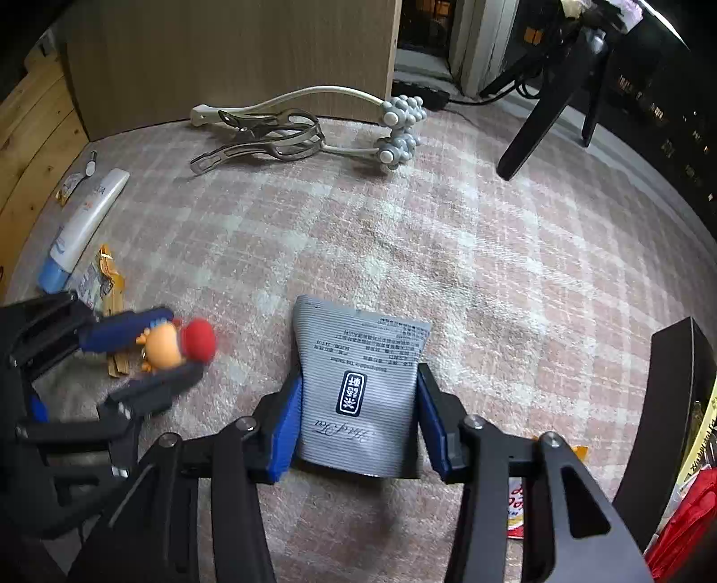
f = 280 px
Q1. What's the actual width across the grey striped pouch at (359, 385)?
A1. 44 millimetres

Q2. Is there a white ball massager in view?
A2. Yes

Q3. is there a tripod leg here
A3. Yes

